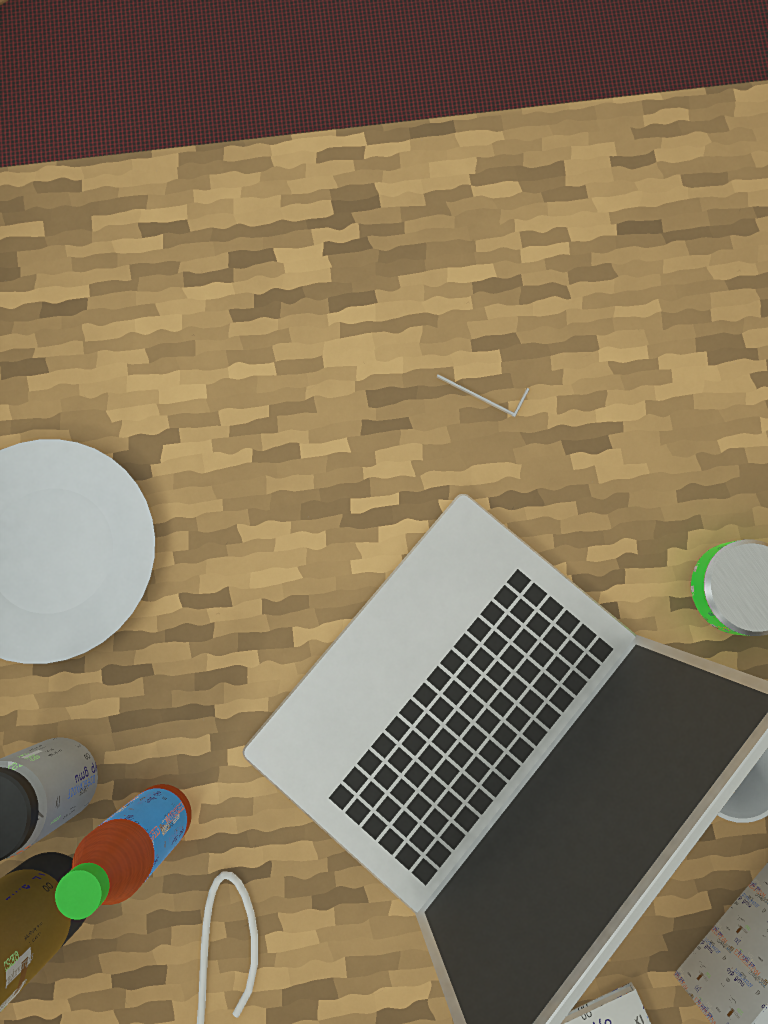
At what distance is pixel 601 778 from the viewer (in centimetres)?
51.6

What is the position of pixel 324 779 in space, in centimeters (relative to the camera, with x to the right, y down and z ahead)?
(-5.2, 23.5, 59.8)

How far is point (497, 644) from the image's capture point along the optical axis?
61.3 cm

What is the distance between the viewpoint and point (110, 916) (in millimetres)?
595

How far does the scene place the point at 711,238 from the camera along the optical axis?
67.9 cm

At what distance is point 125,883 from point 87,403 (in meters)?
0.420

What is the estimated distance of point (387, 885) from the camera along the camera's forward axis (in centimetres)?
58.7

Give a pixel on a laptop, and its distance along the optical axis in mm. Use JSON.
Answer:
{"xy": [510, 763], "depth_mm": 599}

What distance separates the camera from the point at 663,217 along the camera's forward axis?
682 millimetres

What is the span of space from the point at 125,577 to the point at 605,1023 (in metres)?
0.564

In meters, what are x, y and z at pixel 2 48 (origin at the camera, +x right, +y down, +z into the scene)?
(-0.873, -1.061, 1.559)

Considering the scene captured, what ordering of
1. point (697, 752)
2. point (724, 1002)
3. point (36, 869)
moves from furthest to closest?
point (36, 869) > point (724, 1002) > point (697, 752)

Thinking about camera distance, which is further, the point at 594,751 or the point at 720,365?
the point at 720,365

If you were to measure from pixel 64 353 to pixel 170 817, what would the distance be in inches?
17.31

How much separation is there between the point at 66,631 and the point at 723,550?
59.3 cm

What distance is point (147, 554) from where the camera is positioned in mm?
620

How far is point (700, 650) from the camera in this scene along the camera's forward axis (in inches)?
24.61

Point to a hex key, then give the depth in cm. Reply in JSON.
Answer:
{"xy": [486, 400], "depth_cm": 65.3}

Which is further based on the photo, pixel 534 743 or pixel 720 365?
pixel 720 365
